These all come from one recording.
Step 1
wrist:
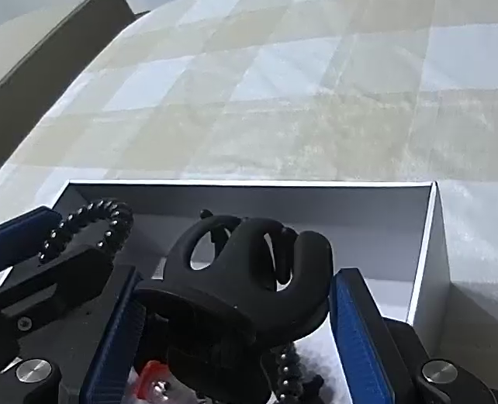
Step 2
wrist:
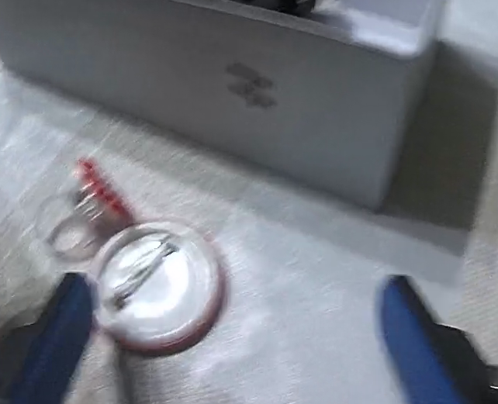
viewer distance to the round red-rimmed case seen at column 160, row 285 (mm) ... 139
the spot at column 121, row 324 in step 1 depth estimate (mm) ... 97
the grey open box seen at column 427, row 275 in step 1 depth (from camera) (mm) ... 135
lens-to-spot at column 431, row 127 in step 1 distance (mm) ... 254
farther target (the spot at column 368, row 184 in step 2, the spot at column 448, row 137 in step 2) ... spot at column 448, row 137 in step 2
